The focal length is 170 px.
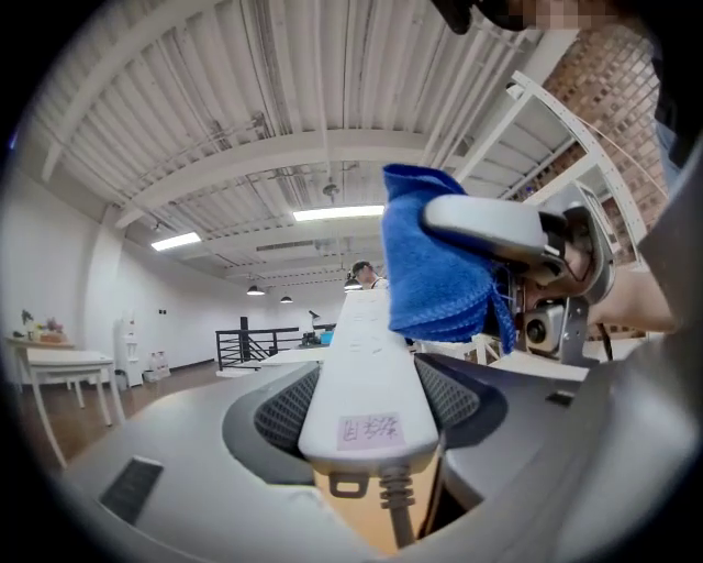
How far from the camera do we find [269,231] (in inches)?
118.10

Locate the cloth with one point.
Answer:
(434, 264)

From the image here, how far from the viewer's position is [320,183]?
2.183 metres

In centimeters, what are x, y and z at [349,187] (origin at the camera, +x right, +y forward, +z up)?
(-16.2, 233.9, 136.3)

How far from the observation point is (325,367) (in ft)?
0.329

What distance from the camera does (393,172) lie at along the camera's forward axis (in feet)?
0.354

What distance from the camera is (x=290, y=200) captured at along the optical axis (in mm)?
2427

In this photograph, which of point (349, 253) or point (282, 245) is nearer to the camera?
point (282, 245)

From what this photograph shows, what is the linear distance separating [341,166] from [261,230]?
209.4 centimetres

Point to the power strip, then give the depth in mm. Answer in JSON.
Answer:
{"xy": [369, 362], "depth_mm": 102}

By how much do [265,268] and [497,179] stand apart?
4.902 meters

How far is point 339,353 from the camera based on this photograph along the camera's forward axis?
11.0 centimetres

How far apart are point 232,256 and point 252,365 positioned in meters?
2.719

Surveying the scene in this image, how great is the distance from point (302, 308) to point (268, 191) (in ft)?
11.123

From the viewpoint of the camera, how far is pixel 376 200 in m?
2.707

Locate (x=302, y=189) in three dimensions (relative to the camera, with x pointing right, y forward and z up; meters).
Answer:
(-0.866, 2.243, 1.310)

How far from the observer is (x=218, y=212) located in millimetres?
2237

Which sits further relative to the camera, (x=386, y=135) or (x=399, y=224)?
(x=386, y=135)

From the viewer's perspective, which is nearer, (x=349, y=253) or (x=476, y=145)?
(x=476, y=145)
